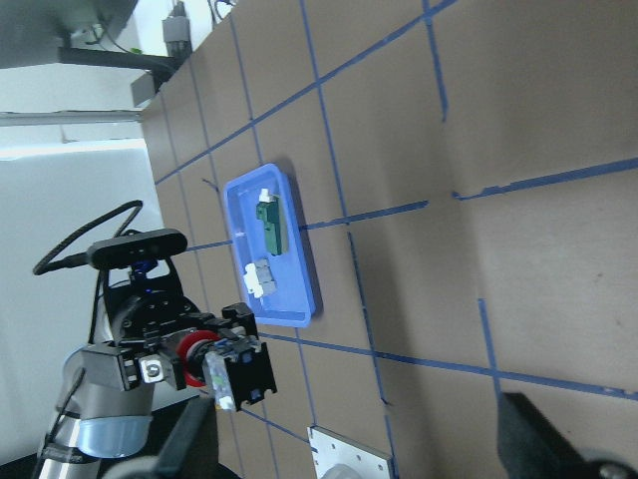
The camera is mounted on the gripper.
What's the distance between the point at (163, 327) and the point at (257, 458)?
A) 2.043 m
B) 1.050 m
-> B
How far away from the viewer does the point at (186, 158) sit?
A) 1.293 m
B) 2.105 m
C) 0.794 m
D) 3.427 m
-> A
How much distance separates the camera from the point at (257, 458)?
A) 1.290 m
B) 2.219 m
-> A
